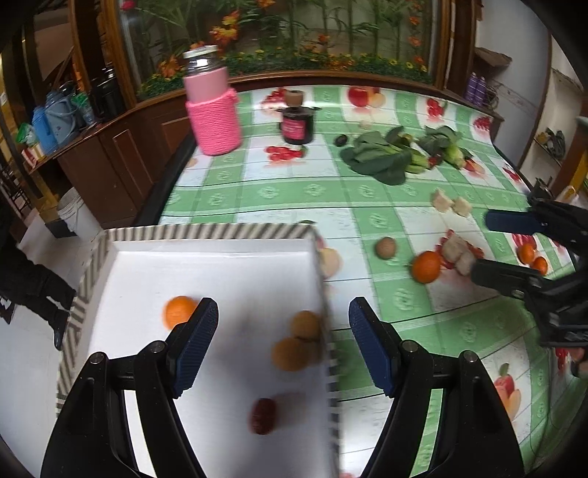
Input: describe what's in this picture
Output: Black gripper fingers reach over a table where small round produce, leafy greens and jars sit near a white container holding a few more round items.
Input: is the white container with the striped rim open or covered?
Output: open at the top
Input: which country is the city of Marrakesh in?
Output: Marrakesh is in Morocco.
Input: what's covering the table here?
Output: A green and white checked cloth with fruit prints.
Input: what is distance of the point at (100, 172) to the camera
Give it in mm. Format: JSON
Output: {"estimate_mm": 962}
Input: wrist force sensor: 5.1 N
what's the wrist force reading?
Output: 5.1 N
